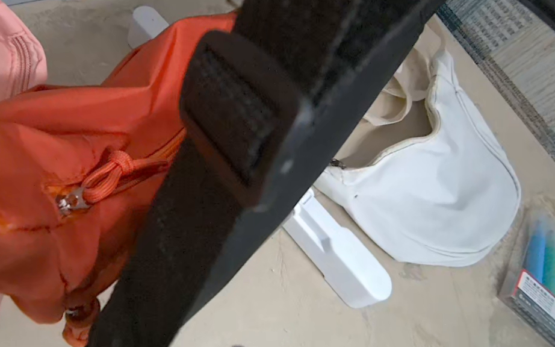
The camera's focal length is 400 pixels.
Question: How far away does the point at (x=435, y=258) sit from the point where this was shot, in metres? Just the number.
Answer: 0.522

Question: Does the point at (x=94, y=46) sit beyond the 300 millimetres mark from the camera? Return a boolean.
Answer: true

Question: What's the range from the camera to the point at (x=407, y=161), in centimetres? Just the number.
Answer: 53.5

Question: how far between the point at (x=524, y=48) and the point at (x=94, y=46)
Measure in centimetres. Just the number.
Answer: 65.8

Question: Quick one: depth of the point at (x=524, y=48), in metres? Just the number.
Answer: 0.733

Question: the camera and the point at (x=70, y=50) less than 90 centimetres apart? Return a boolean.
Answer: true

